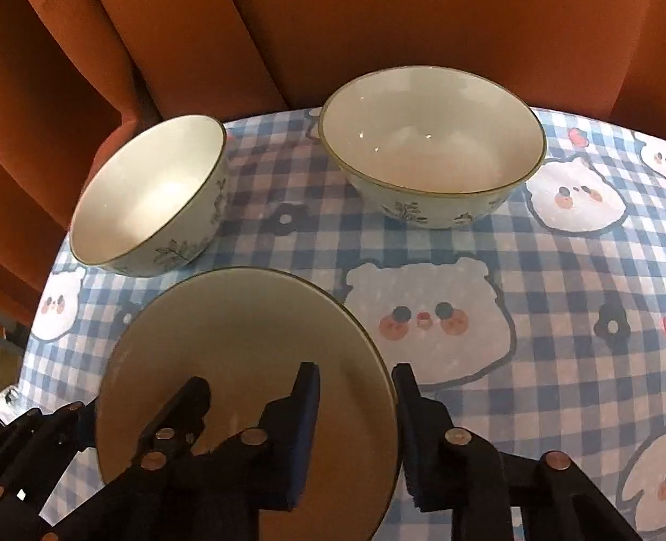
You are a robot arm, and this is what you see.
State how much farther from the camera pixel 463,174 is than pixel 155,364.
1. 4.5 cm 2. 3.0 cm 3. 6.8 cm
3. 6.8 cm
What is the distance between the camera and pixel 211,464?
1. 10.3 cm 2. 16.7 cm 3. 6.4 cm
3. 6.4 cm
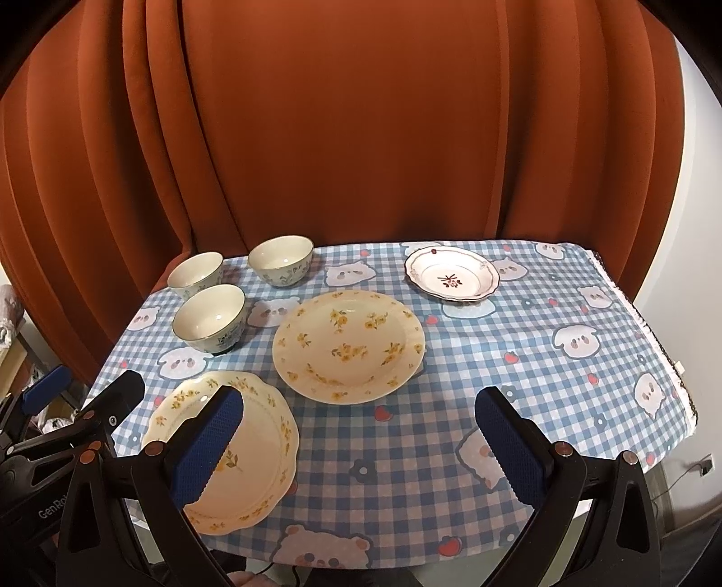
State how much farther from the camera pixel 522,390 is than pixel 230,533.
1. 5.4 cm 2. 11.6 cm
2. 11.6 cm
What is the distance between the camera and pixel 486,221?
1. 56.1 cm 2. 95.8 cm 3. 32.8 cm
1. 56.1 cm
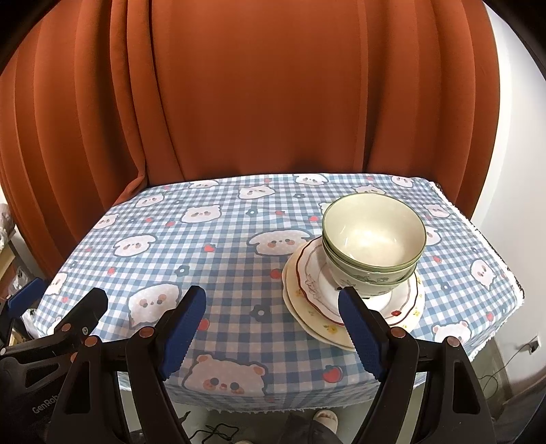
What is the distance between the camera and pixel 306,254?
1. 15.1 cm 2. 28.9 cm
2. 28.9 cm
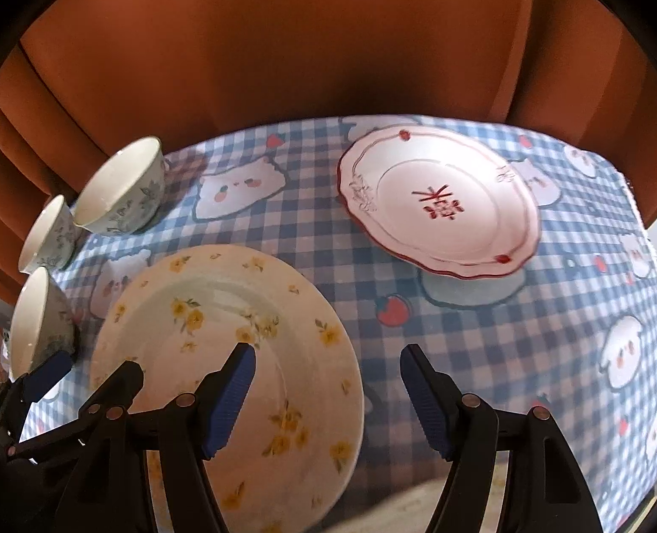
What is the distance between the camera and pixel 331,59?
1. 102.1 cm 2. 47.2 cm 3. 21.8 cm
3. 21.8 cm
